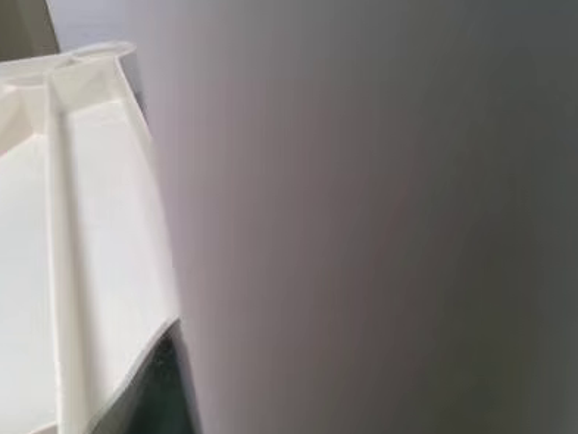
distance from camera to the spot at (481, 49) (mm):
42
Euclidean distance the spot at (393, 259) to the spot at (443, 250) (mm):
4
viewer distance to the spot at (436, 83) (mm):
43
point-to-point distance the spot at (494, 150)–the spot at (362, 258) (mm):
13
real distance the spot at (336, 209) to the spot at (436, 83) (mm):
12
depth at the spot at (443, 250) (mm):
48
